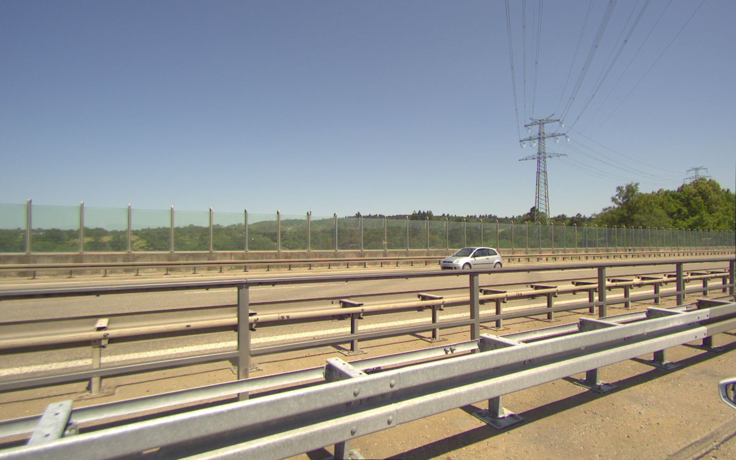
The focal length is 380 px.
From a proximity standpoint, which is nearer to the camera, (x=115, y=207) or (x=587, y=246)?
(x=115, y=207)

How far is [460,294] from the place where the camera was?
19.9 feet

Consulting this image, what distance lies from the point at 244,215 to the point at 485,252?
14.5 metres

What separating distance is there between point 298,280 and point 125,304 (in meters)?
7.16

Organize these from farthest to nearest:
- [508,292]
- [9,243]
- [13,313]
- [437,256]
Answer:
[437,256]
[9,243]
[13,313]
[508,292]

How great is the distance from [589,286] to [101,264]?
20318 mm

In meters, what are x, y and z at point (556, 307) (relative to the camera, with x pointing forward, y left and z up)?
(7.73, -3.81, -1.47)

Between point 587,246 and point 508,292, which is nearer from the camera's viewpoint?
point 508,292

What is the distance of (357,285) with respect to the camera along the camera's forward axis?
13.2 m

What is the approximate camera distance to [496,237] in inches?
1343

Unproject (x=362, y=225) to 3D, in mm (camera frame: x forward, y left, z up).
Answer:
(26915, 623, 508)

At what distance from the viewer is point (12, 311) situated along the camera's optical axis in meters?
8.52

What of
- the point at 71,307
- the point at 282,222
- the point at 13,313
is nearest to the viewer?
the point at 13,313

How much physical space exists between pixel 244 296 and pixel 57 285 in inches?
336

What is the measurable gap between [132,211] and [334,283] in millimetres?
12892

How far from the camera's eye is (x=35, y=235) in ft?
59.5

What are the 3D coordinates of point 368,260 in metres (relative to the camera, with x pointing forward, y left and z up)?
(27.16, 0.20, -1.91)

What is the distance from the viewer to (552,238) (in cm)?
3863

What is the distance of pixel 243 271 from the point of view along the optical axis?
20.8 metres

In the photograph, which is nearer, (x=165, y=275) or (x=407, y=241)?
(x=165, y=275)

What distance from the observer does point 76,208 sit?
61.8ft

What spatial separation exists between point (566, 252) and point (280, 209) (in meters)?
28.7

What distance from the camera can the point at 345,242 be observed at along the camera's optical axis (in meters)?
26.3
